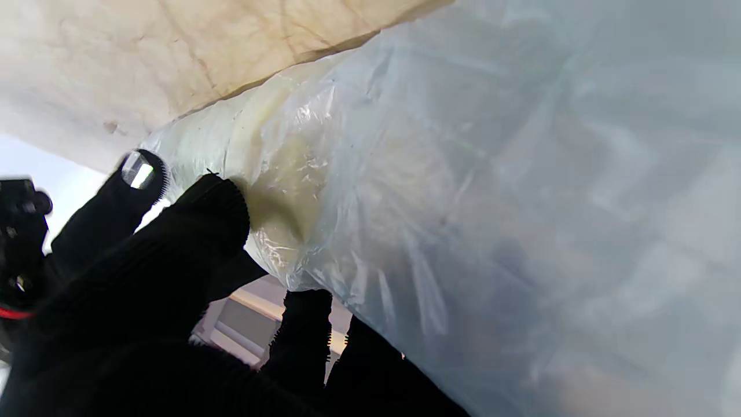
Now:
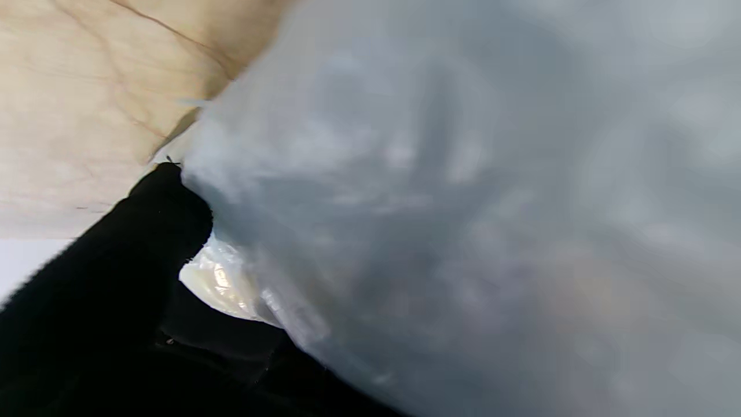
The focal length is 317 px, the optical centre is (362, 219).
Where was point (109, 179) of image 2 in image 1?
[82, 59]
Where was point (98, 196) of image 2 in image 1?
[61, 80]
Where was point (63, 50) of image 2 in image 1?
out of view
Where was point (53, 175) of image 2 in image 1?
[19, 22]
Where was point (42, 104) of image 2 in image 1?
out of view
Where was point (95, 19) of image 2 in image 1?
out of view
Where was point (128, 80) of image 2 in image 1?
out of view
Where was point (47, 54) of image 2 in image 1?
out of view
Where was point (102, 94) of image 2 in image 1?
out of view
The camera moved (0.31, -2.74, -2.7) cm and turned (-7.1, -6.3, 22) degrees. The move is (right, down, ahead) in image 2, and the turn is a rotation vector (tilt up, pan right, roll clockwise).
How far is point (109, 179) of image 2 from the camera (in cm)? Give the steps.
Same point in image 1: (82, 59)
Lens distortion: small
With the camera's turn undone = (82, 59) rotated by (7.1, 6.3, -22) degrees = (84, 134)
Disparity in y = 134 - 179 = -45 px
Pixels from centre = 134 - 219 = -85 px
Depth = (focal length * move down - pixels from centre * move ahead) / disparity = (317 * (-2.74) - (-85) * (-2.7)) / (-45) = (-868.58 - 229.5) / (-45) = -1098.08 / (-45) = 24.4 cm
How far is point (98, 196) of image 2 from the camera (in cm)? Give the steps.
Same point in image 1: (61, 80)
Lens distortion: small
With the camera's turn undone = (61, 80) rotated by (7.1, 6.3, -22) degrees = (77, 161)
Disparity in y = 161 - 196 = -35 px
Pixels from centre = 161 - 219 = -58 px
Depth = (focal length * move down - pixels from centre * move ahead) / disparity = (317 * (-2.74) - (-58) * (-2.7)) / (-35) = (-868.58 - 156.6) / (-35) = -1025.18 / (-35) = 29.3 cm
